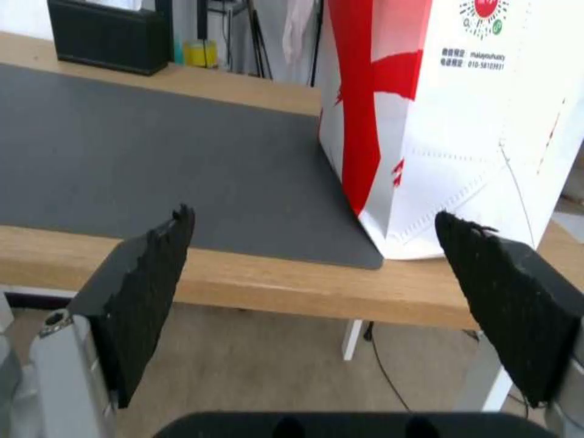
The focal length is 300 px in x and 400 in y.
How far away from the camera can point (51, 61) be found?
62.4 centimetres

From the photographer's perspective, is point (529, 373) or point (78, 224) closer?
point (529, 373)

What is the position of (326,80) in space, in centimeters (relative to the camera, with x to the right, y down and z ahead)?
(4.0, -12.8, 36.9)

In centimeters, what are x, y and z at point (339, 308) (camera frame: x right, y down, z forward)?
(4.2, 6.5, 28.1)

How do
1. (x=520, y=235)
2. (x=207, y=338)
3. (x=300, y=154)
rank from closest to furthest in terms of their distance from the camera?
(x=520, y=235) < (x=300, y=154) < (x=207, y=338)

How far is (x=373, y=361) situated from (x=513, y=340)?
1.292m

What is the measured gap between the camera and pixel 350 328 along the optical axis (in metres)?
1.231

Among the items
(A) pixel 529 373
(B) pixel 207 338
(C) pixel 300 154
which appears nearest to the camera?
(A) pixel 529 373

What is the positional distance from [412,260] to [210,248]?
0.217 m

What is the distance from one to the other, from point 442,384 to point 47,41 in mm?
1603

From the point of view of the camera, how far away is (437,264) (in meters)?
0.328

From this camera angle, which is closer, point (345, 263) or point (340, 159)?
point (345, 263)

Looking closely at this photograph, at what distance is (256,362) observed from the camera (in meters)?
1.172

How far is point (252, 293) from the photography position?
0.266 m

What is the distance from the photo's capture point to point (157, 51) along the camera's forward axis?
695 millimetres

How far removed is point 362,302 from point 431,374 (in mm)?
1209

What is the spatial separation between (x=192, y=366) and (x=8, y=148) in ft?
2.921

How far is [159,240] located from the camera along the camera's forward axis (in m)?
0.097

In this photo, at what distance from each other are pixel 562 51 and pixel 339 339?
1.190 m

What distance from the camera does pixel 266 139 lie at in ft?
1.655

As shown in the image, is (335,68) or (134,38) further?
(134,38)

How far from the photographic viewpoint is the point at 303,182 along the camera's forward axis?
1.361ft

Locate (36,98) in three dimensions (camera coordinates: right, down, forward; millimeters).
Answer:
(-428, -147, 479)
